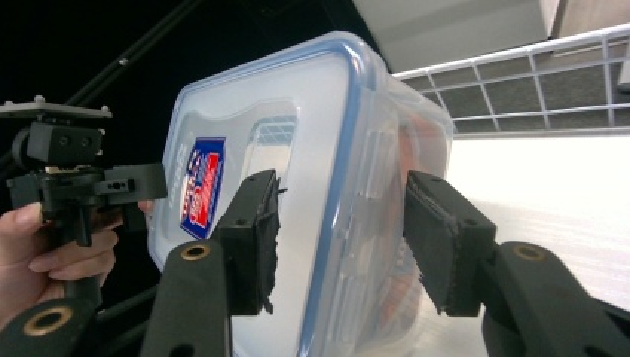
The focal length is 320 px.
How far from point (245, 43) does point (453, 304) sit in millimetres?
1723

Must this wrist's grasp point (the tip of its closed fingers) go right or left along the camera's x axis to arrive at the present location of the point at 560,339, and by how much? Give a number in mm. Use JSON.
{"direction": "right", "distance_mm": 27}

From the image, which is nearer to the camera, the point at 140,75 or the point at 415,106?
the point at 415,106

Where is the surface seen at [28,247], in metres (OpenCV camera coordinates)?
(-0.202, 0.049, 0.226)

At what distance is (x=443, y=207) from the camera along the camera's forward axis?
8.1 cm

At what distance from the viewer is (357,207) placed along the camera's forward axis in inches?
3.92

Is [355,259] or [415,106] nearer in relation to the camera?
[355,259]

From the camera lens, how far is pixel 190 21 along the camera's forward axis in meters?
1.38

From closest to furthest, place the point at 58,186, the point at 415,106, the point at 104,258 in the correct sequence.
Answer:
the point at 415,106
the point at 58,186
the point at 104,258

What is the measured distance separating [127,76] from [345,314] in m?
1.35

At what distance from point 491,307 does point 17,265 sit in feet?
0.98

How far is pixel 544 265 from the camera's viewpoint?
0.209 ft

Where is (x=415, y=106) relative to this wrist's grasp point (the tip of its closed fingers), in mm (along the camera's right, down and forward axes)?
(35, -37, 27)

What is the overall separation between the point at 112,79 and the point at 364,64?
1276 millimetres

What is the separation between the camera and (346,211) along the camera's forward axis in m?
0.10

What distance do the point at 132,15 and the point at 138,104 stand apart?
1.150 feet

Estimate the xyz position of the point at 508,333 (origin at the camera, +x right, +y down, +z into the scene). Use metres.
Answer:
(0.038, 0.030, 0.063)

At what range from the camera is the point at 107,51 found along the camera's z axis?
3.795ft

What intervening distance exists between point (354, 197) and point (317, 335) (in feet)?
0.14

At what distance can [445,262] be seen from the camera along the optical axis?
0.08m

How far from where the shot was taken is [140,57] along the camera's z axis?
1.20 metres

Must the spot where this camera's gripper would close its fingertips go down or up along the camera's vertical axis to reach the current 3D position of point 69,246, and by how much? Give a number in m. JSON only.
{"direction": "down", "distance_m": 0.044}

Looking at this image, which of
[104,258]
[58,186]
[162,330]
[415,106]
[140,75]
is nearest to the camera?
[162,330]

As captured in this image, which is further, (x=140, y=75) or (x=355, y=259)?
(x=140, y=75)

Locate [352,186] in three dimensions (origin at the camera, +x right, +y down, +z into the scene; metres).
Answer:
(0.012, 0.003, 0.098)

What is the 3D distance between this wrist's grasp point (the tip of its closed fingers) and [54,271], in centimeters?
24.7

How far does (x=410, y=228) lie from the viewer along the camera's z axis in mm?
101
